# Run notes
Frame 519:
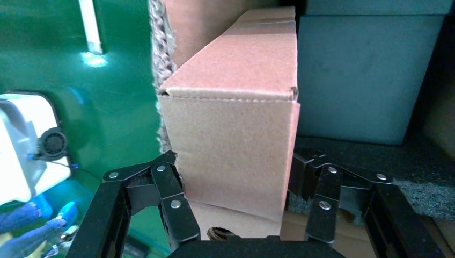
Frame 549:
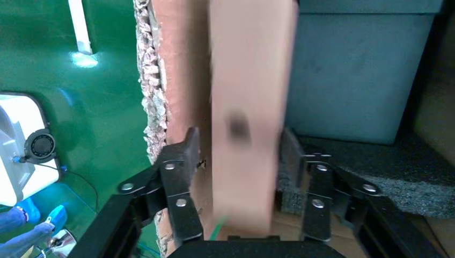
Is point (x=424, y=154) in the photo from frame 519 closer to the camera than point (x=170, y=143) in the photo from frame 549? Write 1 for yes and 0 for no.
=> 0
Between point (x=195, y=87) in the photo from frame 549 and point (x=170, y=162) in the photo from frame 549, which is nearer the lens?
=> point (x=170, y=162) in the photo from frame 549
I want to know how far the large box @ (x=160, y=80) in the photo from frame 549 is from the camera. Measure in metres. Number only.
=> 0.142
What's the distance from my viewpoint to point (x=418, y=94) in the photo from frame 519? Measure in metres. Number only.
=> 0.322
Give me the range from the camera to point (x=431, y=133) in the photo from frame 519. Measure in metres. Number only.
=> 0.335
